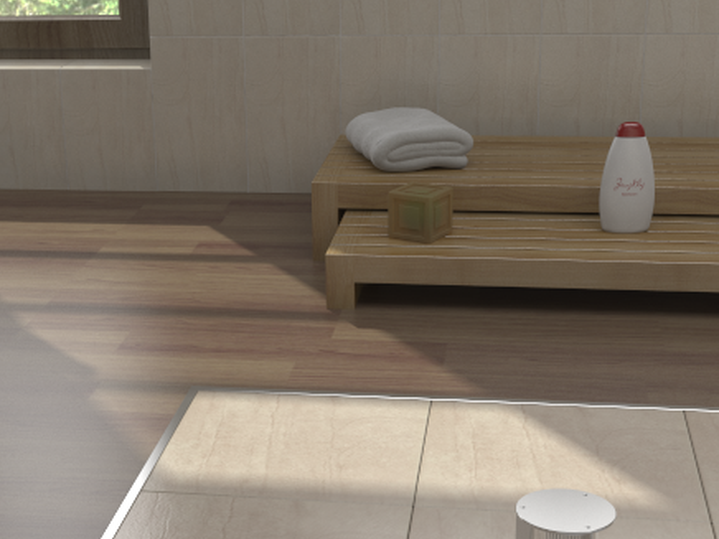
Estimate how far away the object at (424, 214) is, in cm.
365.5
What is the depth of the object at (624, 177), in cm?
361.1
